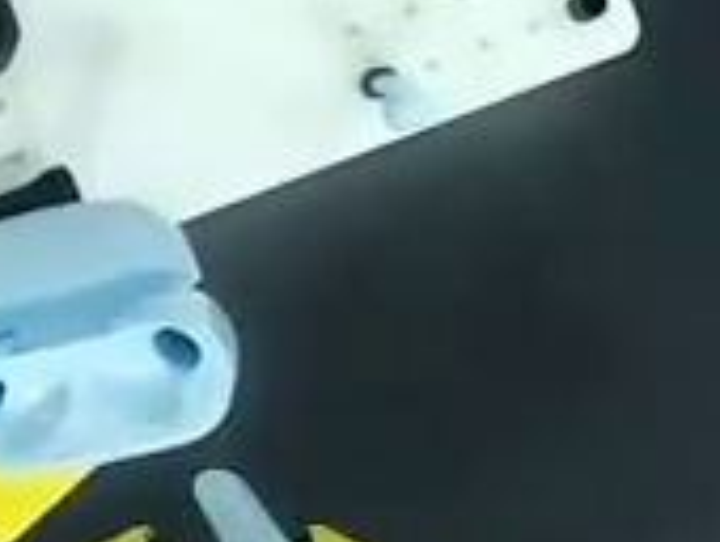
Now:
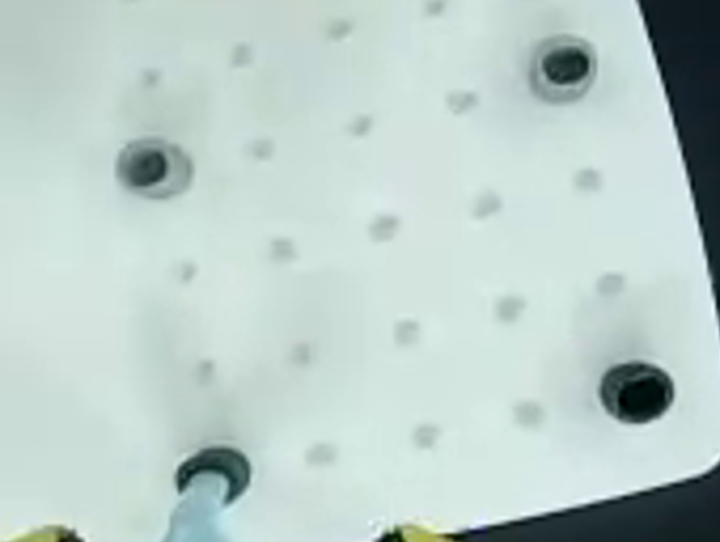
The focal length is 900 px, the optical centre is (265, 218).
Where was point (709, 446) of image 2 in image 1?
[629, 34]
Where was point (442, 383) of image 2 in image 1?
[486, 16]
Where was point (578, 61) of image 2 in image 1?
out of view
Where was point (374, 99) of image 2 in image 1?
out of view
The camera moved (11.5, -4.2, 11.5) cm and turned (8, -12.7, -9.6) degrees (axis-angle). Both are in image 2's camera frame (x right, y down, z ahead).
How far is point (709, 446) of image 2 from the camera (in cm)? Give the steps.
In image 1: (629, 34)
Lens distortion: too large to triangulate
Depth ≈ 15.3 cm
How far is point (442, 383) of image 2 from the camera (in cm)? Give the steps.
In image 1: (486, 16)
Lens distortion: too large to triangulate
Depth ≈ 16.5 cm
